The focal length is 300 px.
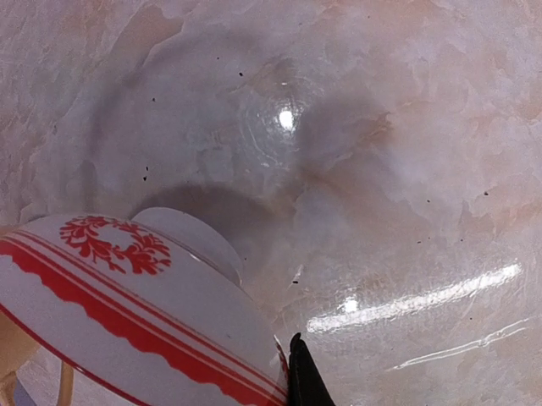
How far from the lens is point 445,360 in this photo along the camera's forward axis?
14.1 centimetres

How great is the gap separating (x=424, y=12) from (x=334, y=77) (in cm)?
5.6

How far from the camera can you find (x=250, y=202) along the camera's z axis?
13.6 cm

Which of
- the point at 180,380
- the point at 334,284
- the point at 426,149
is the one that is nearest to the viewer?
the point at 180,380

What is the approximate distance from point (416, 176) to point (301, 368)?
0.094 m

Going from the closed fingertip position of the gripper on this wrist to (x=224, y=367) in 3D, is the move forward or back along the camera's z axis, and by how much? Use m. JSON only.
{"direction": "back", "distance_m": 0.040}

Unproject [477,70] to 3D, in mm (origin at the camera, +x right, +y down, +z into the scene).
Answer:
(95, -61, 106)

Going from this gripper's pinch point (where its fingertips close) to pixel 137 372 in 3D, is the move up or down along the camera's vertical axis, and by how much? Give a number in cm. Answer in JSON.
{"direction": "up", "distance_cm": 2.1}

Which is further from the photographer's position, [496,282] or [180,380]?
[496,282]

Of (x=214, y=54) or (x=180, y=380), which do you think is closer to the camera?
(x=180, y=380)

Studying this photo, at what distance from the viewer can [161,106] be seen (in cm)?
13.2

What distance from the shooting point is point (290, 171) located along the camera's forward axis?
13.0cm

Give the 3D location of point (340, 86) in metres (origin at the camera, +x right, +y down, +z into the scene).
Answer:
(0.029, -0.050, 0.119)

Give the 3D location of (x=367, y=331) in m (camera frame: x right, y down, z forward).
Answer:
(0.050, 0.068, 0.143)

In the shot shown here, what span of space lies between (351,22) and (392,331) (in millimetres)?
153

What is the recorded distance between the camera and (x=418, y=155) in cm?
12.0

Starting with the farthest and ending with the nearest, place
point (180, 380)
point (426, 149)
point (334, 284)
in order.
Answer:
point (334, 284)
point (426, 149)
point (180, 380)

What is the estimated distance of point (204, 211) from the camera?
5.51 inches

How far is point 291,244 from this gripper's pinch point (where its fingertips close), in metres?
0.054

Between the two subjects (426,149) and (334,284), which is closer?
(426,149)

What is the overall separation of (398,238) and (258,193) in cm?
6.8

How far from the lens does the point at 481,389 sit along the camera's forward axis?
14.3 centimetres

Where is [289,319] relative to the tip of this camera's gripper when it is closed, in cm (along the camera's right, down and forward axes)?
(0.8, 0.9, 5.3)

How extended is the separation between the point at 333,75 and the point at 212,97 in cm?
5.4

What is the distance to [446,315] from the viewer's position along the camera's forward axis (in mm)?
134

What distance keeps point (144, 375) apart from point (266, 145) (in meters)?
0.104

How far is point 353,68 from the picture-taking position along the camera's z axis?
11.6cm
